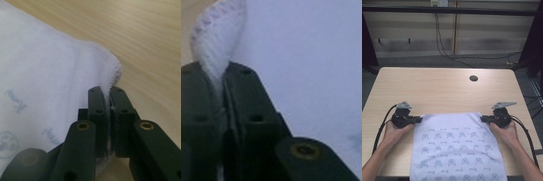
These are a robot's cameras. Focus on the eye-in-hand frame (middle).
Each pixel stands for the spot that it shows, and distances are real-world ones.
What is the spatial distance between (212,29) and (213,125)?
0.050 meters

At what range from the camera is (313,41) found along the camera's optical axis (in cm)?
16.3

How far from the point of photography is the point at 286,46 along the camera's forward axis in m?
0.153

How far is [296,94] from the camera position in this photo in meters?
0.138

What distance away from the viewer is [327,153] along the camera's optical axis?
0.244ft

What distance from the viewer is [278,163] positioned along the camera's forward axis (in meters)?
0.071

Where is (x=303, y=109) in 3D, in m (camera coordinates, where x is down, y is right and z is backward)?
(0.006, 0.010, -0.135)

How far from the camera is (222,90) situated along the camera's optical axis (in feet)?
0.324

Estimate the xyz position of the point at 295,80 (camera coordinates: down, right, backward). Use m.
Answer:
(-0.004, 0.008, -0.142)

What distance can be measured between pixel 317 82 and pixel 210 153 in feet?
0.257

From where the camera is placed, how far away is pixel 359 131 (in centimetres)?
14.3

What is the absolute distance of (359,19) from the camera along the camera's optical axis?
0.602 ft

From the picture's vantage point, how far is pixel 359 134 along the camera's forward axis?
14.2 centimetres

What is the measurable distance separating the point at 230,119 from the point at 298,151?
0.061 ft

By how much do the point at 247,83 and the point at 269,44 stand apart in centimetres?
5.8

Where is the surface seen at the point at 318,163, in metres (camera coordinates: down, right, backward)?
(0.013, 0.008, -0.071)
